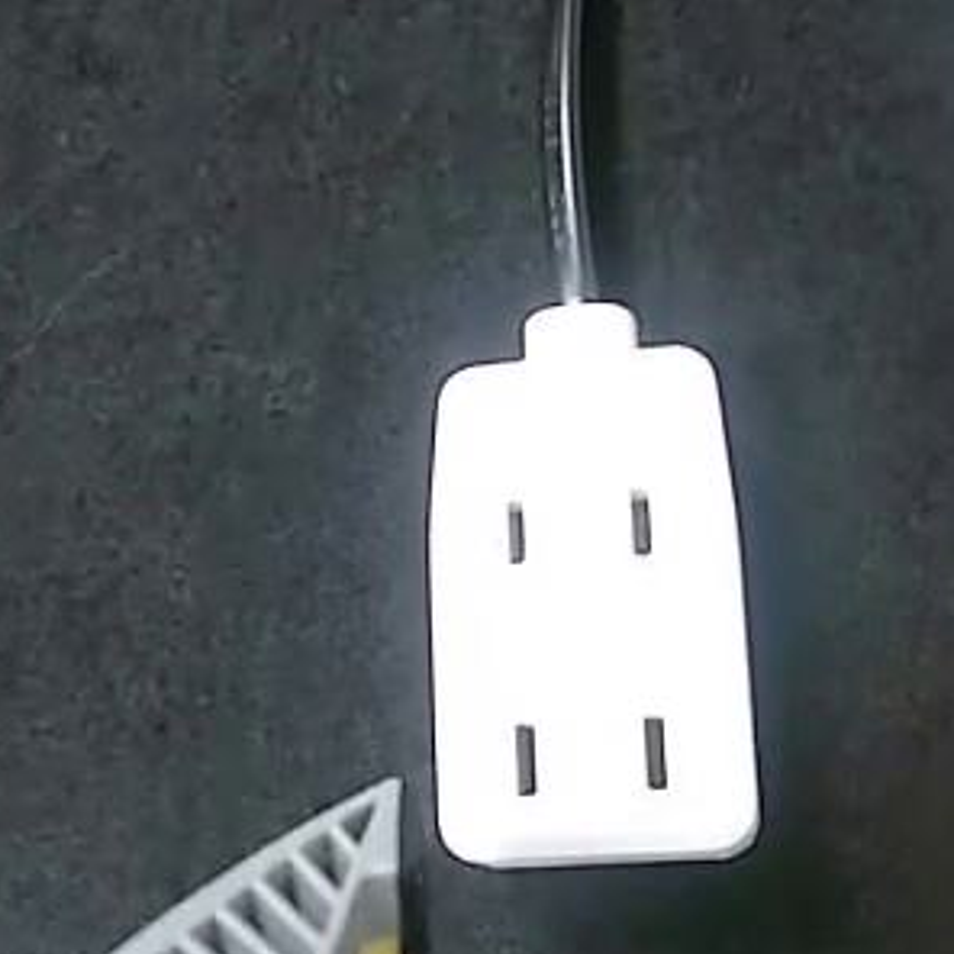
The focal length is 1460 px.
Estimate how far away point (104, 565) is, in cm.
16.1
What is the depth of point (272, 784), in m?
0.155
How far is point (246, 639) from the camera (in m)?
0.157
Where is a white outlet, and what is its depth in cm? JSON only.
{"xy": [594, 710], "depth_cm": 13.3}
